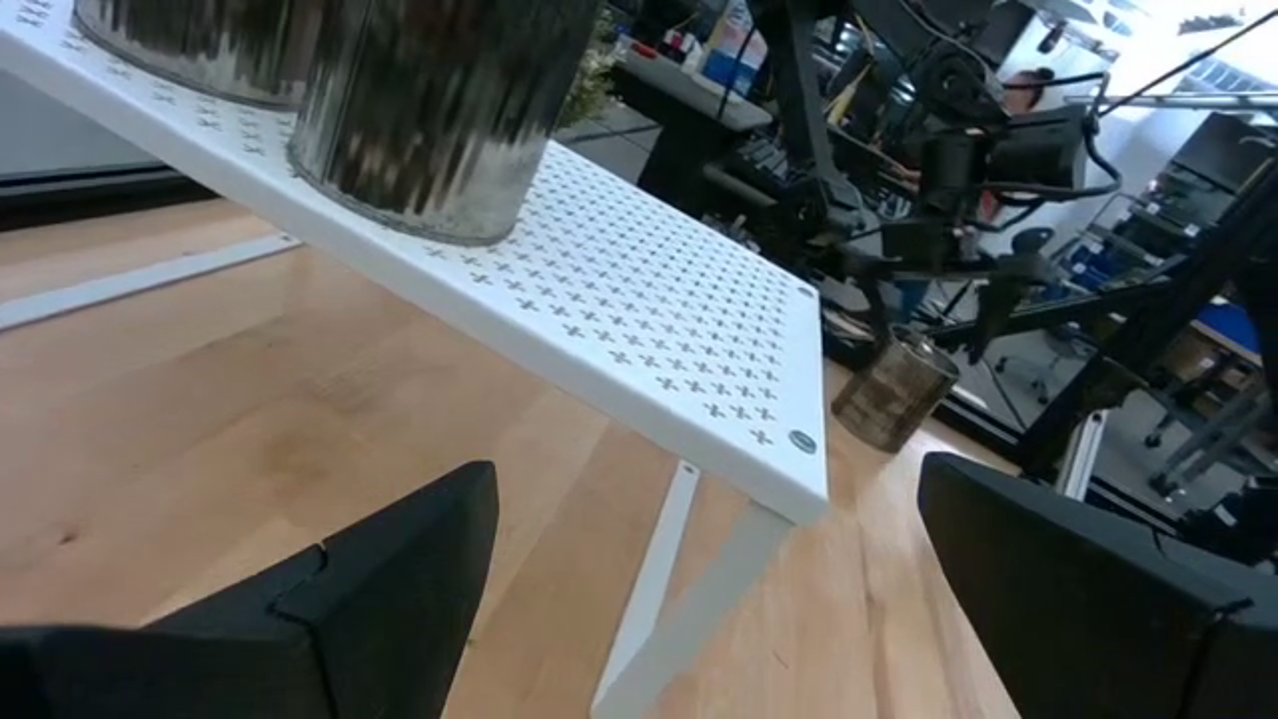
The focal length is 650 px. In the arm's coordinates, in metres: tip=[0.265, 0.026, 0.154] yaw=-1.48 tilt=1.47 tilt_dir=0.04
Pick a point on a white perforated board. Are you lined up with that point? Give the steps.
White perforated board: pixel (636, 310)
Going straight down, the gripper lands: below the picture
Offset right in the picture ≈ -0.004 m
Offset up in the picture ≈ 0.124 m
Picture right, in the arm's axes = (cos(yaw), sin(yaw)) = (cos(-1.48), sin(-1.48)) = (0.091, -0.996)
Picture up, in the arm's axes = (-sin(yaw), cos(yaw)) = (0.996, 0.091)
Move = offset right · picture right + offset up · picture up = -0.004 · (0.091, -0.996) + 0.124 · (0.996, 0.091) = (0.123, 0.015) m
New position = tip + move = (0.265, 0.026) + (0.123, 0.015) = (0.388, 0.041) m
Length of the move = √(0.123² + 0.015²) = 0.124 m
Lined up (within 0.02 m)? 0.124 ≥ 0.02, so no
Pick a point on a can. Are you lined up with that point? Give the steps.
Can: pixel (442, 76)
Going straight down, the gripper lands: below the picture
Offset right in the picture ≈ -0.086 m
Offset up in the picture ≈ 0.104 m
Picture right, in the arm's axes = (cos(yaw), sin(yaw)) = (cos(-1.48), sin(-1.48)) = (0.091, -0.996)
Picture up, in the arm's axes = (-sin(yaw), cos(yaw)) = (0.996, 0.091)
Move = offset right · picture right + offset up · picture up = -0.086 · (0.091, -0.996) + 0.104 · (0.996, 0.091) = (0.096, 0.095) m
New position = tip + move = (0.265, 0.026) + (0.096, 0.095) = (0.361, 0.121) m
Length of the move = √(0.096² + 0.095²) = 0.135 m
Lined up (within 0.02 m)? 0.135 ≥ 0.02, so no
